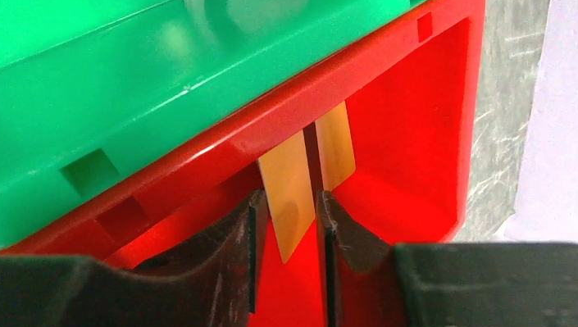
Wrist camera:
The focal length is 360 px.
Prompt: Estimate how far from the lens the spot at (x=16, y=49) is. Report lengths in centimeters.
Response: 10.7 cm

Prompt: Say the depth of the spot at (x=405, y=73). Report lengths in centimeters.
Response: 14.2 cm

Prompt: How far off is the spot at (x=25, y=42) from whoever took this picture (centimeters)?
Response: 10.7 cm

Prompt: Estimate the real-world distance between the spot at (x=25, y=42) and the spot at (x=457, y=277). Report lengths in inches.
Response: 5.1 in

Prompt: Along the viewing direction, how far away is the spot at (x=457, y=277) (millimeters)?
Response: 31 mm

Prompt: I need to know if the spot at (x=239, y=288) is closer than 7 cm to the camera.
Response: No

